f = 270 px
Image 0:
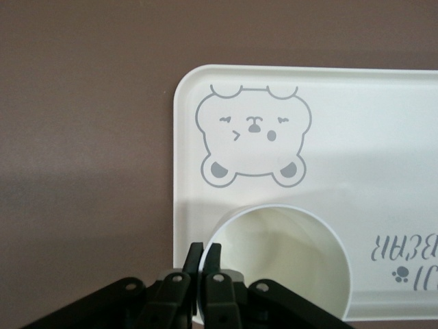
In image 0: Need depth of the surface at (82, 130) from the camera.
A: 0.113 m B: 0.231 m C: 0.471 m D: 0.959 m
B
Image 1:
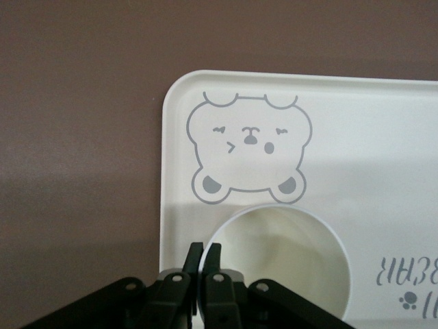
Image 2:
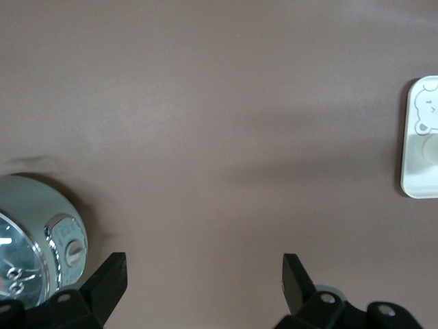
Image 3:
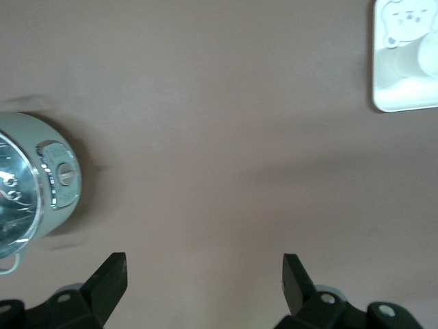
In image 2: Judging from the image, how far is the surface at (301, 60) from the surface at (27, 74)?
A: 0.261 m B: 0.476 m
B
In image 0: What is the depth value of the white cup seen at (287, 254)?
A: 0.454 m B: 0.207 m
B
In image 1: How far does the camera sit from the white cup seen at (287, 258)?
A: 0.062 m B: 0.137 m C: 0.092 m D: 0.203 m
D
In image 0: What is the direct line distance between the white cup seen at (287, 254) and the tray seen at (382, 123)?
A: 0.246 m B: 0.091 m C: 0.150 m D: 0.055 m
C
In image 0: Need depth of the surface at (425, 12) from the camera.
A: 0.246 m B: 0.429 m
A
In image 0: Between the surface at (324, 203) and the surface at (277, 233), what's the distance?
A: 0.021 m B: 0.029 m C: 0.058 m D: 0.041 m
C
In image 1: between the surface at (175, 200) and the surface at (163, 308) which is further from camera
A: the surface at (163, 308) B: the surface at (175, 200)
B
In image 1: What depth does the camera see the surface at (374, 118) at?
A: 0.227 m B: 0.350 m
A
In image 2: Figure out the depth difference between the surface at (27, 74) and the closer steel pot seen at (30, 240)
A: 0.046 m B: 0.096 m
B
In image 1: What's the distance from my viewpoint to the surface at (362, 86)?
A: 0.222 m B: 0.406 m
A
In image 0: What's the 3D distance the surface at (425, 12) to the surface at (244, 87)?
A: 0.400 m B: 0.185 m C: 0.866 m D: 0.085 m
B
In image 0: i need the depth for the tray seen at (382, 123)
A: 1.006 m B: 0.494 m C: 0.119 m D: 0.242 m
D
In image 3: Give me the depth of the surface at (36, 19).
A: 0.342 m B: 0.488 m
B
